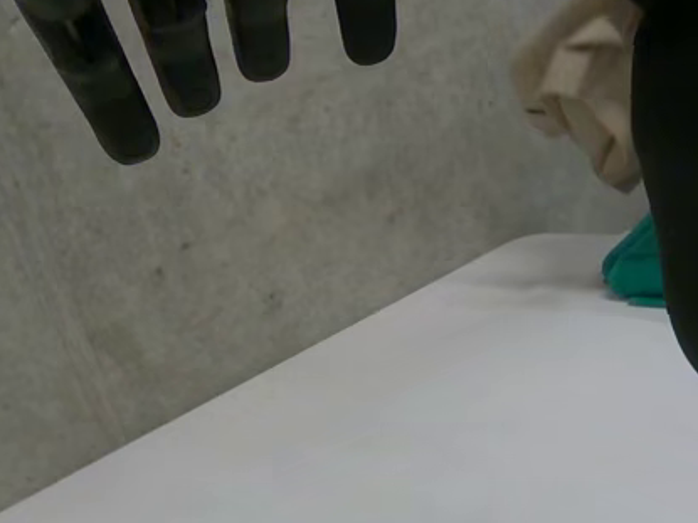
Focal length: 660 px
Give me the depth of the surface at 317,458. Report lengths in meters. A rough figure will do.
0.54 meters
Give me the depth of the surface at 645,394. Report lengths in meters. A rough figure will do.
0.48 meters
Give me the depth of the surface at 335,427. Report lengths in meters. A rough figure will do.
0.58 meters
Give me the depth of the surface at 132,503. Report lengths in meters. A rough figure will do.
0.56 meters
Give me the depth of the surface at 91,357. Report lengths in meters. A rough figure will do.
0.66 meters
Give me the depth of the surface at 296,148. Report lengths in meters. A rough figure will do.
0.78 meters
